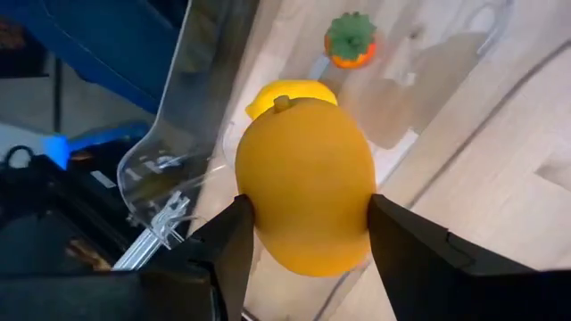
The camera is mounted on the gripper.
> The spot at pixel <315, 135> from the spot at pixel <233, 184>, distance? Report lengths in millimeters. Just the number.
223
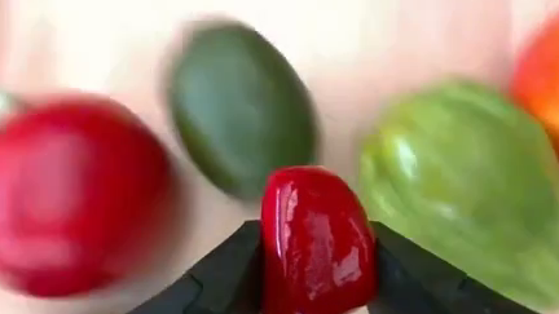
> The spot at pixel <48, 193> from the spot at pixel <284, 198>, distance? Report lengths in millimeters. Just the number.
76
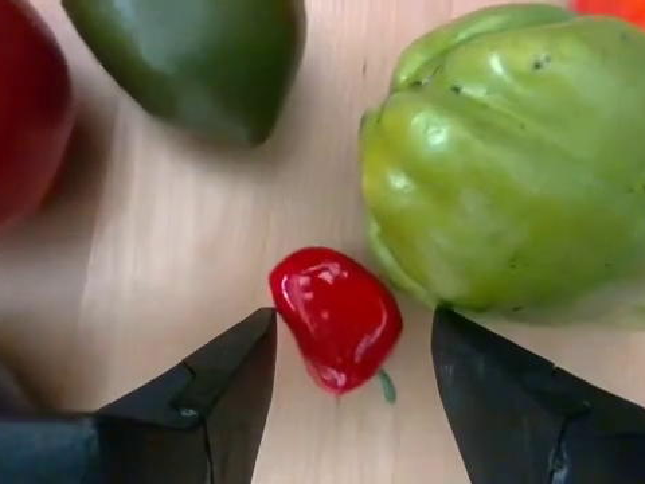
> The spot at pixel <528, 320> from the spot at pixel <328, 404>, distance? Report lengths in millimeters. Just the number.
61
